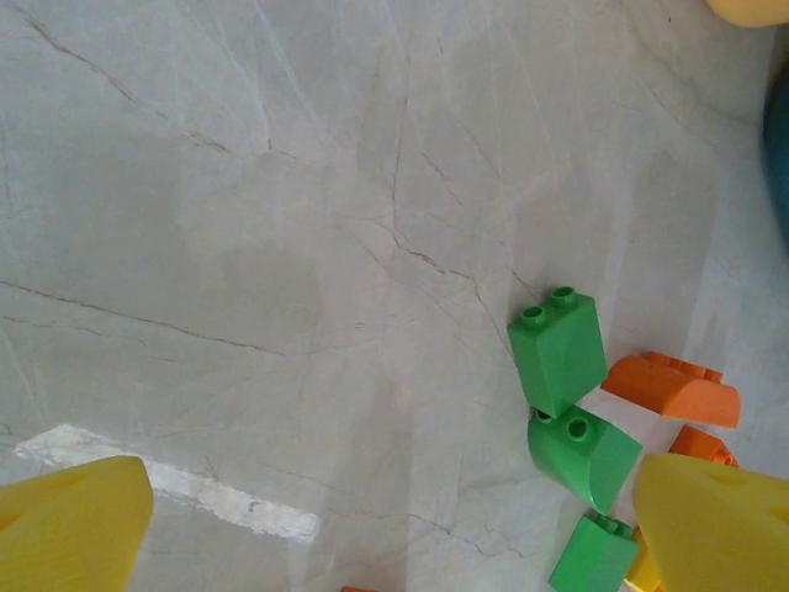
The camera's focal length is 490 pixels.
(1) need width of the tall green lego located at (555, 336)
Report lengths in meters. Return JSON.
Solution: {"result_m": 0.034}
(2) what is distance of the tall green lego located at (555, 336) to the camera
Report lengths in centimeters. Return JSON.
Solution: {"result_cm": 17.6}
